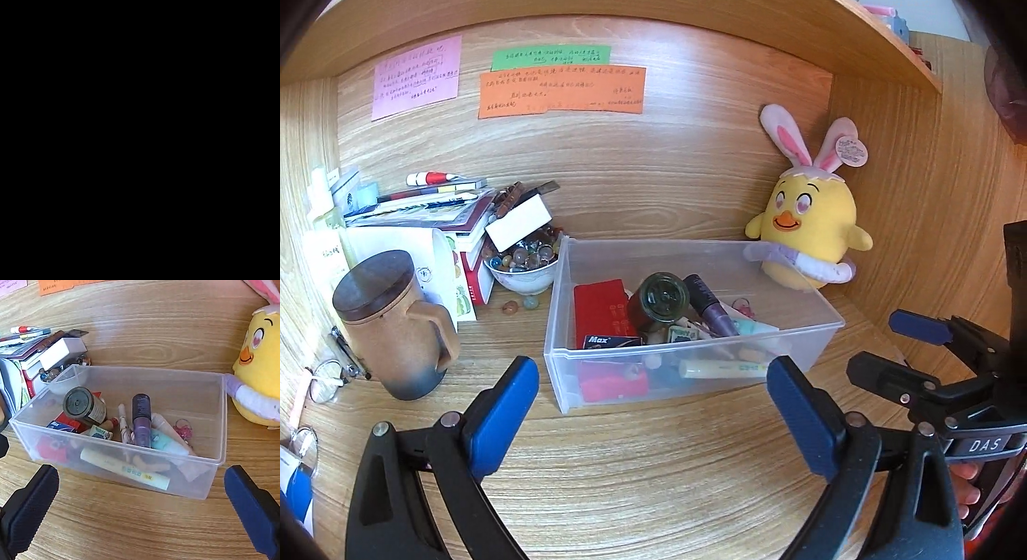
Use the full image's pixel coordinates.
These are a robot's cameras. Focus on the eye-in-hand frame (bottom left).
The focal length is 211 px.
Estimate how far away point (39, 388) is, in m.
0.402
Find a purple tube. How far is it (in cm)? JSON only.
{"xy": [140, 419], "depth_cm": 27.0}
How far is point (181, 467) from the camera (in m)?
0.179
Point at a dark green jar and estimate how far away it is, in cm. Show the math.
Pixel: (82, 406)
Opposite edges: (79, 421), (92, 392)
Size in the image = sqrt((92 - 79)^2 + (421 - 392)^2) = 32 px
True size ≈ 3.6 cm
Depth = focal length * true size / size in the image = 211 * 3.6 / 32 = 23.7 cm
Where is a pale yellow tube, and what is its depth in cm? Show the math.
Pixel: (128, 469)
Opposite edges: (80, 453), (168, 485)
Size in the image = sqrt((168 - 80)^2 + (485 - 453)^2) = 94 px
True size ≈ 10.0 cm
Depth = focal length * true size / size in the image = 211 * 10.0 / 94 = 22.4 cm
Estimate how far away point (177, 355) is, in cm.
38.8
